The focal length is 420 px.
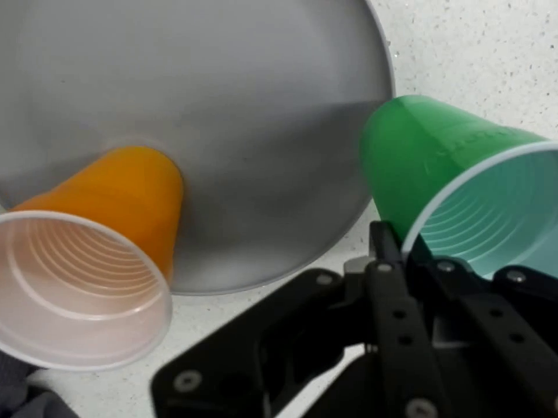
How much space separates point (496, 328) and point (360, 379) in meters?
0.031

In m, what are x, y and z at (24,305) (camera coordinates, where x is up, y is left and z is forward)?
(-0.048, 0.126, 0.224)

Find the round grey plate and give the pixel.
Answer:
(160, 64)

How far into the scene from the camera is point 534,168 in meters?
0.181

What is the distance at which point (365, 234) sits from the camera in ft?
1.091

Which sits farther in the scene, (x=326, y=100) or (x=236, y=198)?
(x=236, y=198)

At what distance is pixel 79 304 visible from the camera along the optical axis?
24.2 centimetres

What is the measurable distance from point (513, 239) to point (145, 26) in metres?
0.234

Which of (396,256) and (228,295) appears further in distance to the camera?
(228,295)

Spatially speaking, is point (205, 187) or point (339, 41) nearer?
point (339, 41)

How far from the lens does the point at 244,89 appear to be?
0.901 feet

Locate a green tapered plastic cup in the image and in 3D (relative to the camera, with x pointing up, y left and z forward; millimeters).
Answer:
(433, 151), at (21, -58, 155)

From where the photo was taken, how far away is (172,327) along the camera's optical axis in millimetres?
369

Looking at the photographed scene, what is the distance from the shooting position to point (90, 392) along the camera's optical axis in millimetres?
399

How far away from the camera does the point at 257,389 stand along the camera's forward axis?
0.271ft

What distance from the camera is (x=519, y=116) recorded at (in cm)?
29.0

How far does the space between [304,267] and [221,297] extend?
78mm

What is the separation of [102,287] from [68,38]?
0.147 meters

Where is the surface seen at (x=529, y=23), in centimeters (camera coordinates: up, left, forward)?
(12.1, -16.2, 26.1)
